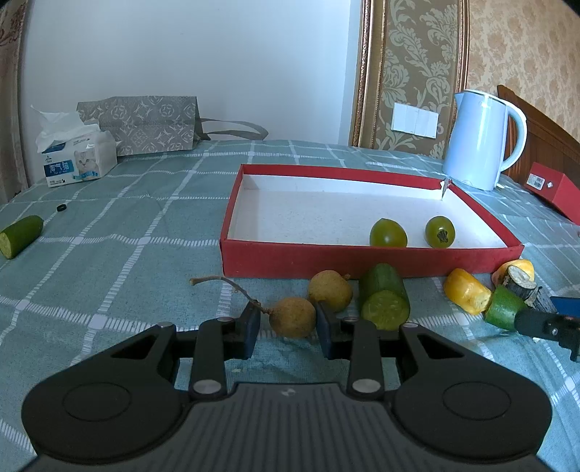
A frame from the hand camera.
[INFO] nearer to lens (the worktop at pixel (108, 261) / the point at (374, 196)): The worktop at pixel (108, 261)
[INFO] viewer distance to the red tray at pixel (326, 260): 19.7 cm
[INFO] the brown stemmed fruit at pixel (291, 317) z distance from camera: 13.9 cm
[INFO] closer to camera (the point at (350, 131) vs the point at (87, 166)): The point at (87, 166)
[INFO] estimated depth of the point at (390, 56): 62.0 cm
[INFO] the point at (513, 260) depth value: 19.8 cm
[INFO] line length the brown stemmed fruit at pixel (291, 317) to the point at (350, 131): 72.0 cm
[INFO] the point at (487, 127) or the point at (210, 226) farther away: The point at (487, 127)
